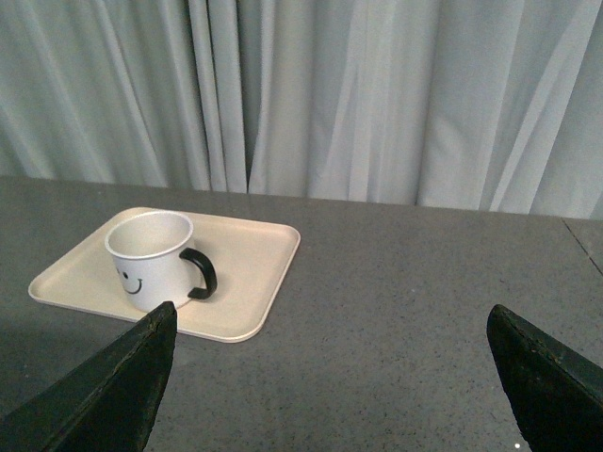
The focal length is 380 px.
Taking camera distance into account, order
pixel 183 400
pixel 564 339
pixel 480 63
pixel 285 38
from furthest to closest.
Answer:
pixel 285 38 → pixel 480 63 → pixel 564 339 → pixel 183 400

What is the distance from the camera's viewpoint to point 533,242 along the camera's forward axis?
0.55 meters

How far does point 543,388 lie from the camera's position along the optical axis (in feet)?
0.26

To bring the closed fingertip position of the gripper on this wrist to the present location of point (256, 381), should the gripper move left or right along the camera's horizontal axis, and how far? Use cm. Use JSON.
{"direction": "left", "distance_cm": 5.1}

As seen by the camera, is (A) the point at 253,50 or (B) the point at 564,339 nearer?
(B) the point at 564,339

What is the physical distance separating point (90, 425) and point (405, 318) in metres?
0.40

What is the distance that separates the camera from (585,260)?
1.687 feet

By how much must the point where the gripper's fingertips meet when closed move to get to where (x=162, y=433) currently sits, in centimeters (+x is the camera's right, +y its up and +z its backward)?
(-12.7, -15.2, -21.8)

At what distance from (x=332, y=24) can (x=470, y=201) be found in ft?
1.15

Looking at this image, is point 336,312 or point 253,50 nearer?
point 336,312

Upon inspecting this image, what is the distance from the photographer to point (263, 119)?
1.976 ft

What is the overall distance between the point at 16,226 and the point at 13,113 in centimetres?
24.1

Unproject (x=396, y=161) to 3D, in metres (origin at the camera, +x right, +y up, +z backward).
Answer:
(0.159, 0.116, -0.632)

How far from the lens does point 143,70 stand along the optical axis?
623 mm

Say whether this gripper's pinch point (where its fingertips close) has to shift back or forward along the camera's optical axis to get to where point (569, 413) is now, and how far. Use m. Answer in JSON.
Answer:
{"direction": "back", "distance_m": 0.028}

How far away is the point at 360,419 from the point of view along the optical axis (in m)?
0.33

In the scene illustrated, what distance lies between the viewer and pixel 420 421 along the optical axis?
12.70 inches

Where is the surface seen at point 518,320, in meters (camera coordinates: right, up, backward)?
(0.052, -0.022, -0.090)

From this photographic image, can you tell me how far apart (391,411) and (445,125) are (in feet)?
1.34

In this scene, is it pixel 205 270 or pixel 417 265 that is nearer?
pixel 205 270

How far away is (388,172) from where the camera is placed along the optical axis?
0.64 metres

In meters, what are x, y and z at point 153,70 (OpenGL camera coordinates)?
(-0.248, 0.268, -0.622)

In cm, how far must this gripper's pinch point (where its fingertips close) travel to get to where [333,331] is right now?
32.5

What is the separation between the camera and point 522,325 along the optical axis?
3.45 inches

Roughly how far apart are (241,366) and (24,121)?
2.238ft

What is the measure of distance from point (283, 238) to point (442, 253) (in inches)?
9.13

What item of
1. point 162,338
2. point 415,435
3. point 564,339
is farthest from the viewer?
point 564,339
